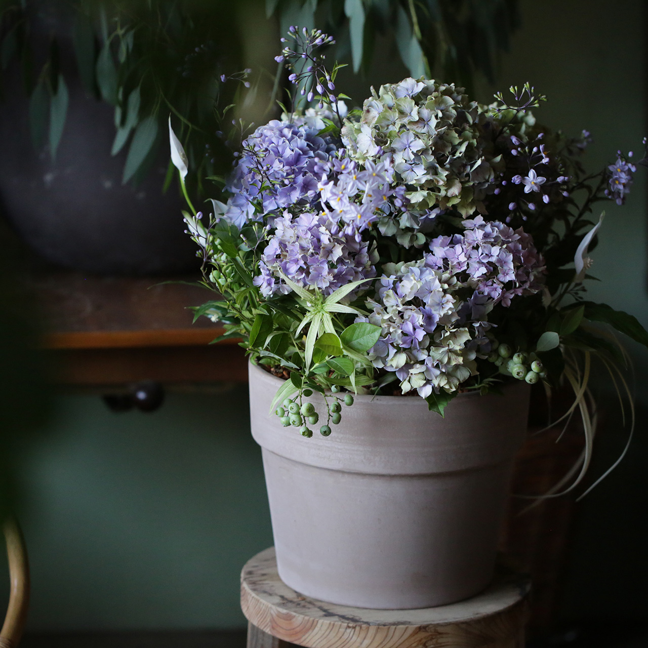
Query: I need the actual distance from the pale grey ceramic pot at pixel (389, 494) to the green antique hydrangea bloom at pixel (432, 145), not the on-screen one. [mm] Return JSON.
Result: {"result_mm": 330}
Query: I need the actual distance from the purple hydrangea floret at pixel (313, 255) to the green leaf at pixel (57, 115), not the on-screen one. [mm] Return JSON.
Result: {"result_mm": 338}
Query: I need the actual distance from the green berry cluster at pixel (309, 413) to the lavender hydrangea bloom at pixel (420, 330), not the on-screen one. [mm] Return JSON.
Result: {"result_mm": 124}
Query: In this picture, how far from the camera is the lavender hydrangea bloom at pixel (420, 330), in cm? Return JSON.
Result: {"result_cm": 94}
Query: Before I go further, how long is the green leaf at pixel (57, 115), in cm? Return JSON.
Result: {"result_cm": 9}
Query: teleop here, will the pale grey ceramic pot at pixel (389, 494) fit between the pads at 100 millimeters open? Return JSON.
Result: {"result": false}
